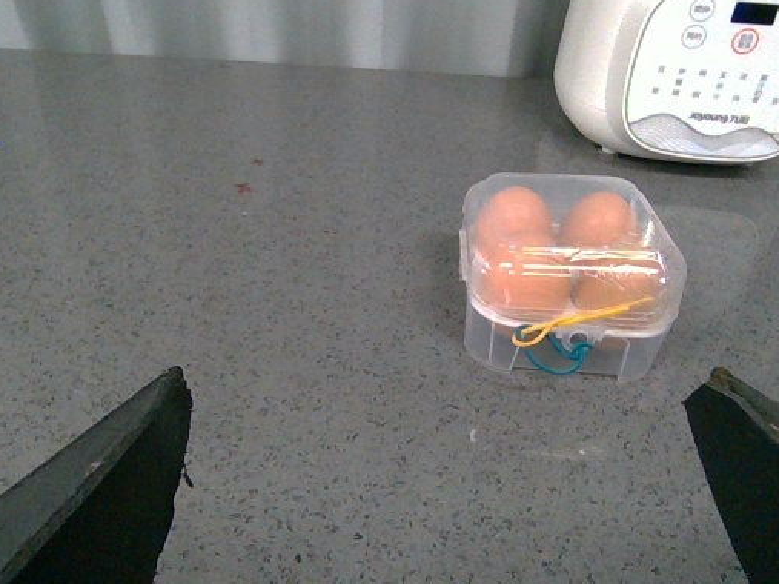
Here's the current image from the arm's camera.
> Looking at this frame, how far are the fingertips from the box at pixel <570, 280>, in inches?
7.5
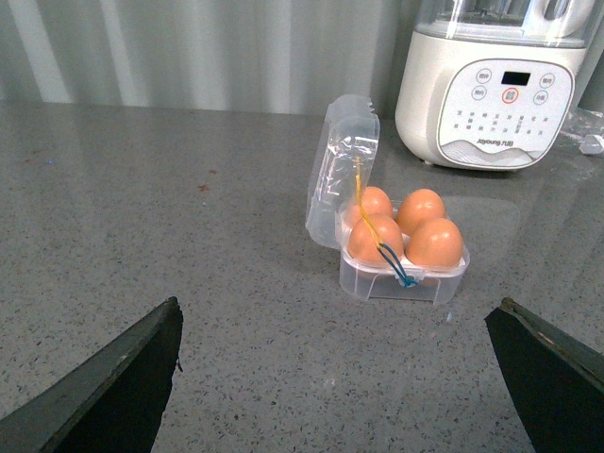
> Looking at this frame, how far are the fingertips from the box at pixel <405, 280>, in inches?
7.5
